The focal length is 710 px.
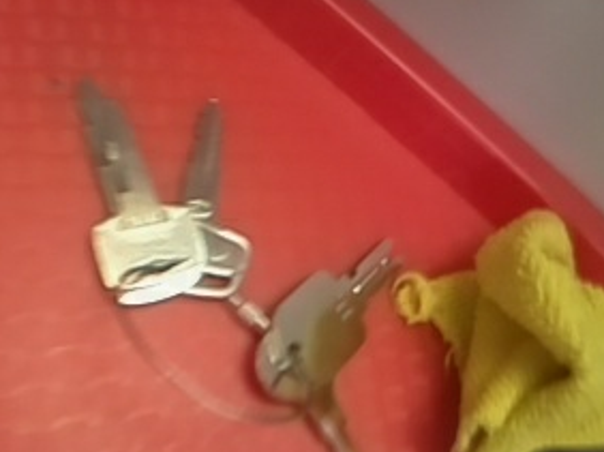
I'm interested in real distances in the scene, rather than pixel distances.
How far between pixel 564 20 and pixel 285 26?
7.5 centimetres

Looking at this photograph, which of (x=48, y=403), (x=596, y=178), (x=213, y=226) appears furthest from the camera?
(x=596, y=178)

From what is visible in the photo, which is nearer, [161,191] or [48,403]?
[48,403]

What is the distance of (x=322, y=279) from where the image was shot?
0.185m

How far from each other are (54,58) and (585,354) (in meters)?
0.148

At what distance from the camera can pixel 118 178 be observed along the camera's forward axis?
0.581ft

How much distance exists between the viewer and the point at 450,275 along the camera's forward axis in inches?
7.84

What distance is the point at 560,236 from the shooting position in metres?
0.182

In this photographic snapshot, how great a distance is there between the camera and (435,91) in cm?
21.0

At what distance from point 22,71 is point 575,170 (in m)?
0.159

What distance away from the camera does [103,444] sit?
0.155m

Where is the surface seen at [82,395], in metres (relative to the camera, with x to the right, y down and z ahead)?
(-0.051, 0.039, 0.157)

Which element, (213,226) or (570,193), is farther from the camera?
(570,193)

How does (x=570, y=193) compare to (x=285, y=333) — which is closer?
(x=285, y=333)

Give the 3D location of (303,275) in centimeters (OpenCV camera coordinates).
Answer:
(0.0, 1.3, 18.8)

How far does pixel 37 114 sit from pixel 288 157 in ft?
0.221

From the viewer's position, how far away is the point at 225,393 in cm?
17.0

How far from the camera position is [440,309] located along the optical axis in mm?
194

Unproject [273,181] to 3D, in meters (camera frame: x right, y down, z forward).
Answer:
(-0.008, -0.012, 0.195)

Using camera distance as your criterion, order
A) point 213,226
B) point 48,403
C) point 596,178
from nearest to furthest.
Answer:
point 48,403, point 213,226, point 596,178

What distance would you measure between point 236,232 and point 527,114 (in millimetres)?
93

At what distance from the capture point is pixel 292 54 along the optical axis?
0.212 m

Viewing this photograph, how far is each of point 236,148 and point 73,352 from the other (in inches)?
2.78
